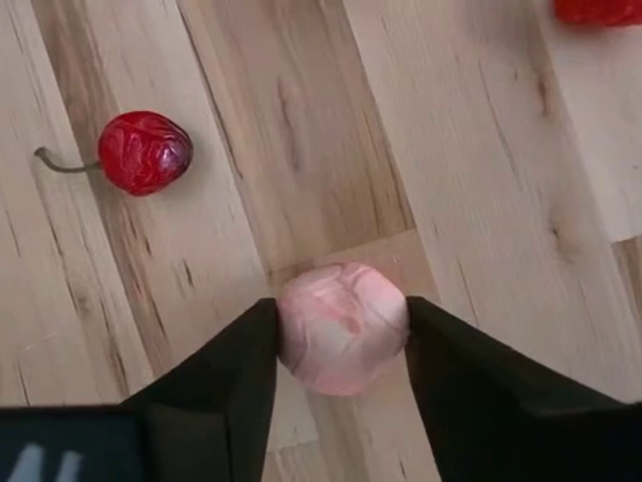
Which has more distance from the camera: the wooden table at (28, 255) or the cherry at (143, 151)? wooden table
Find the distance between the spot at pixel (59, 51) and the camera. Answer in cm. 12.9
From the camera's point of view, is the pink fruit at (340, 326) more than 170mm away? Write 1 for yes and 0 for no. 0
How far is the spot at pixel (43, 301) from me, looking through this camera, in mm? 134
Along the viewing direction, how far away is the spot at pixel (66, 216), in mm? 131
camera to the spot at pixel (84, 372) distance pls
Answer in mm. 133
